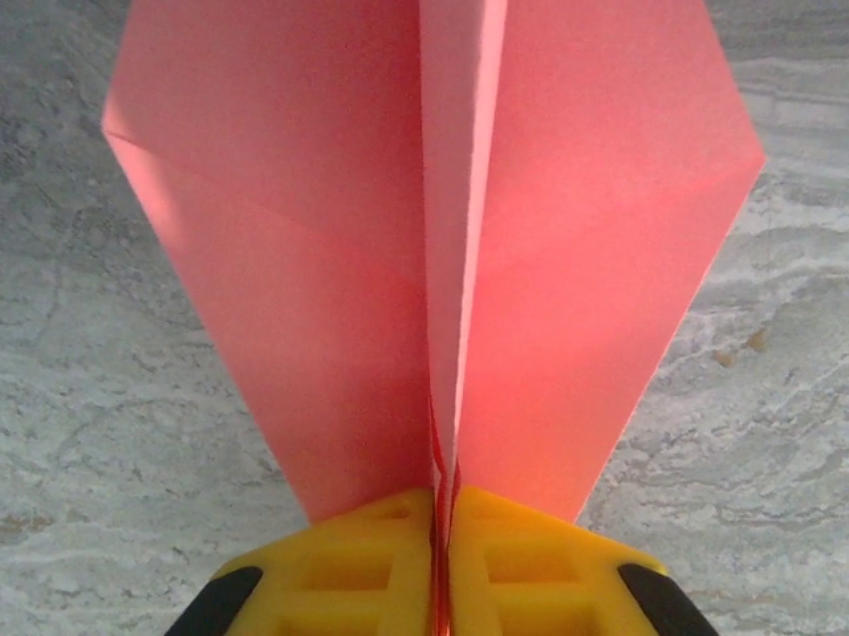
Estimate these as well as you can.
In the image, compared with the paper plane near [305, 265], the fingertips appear lower.
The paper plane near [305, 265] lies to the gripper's left.
